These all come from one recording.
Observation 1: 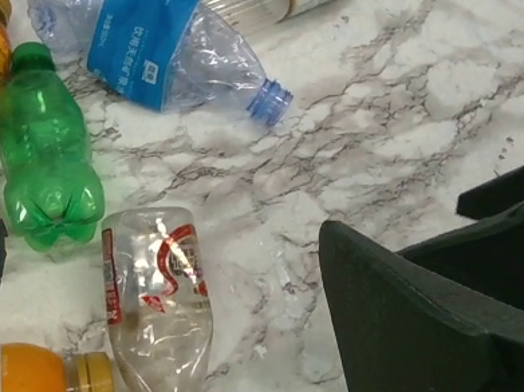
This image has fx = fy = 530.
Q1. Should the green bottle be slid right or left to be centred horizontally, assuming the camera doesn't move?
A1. right

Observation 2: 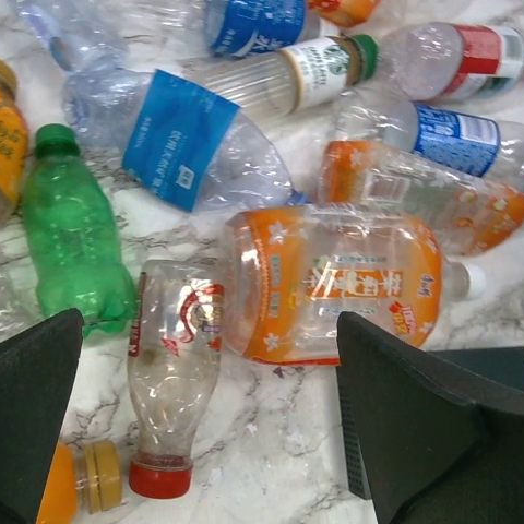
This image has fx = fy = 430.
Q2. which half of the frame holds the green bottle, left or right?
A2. left

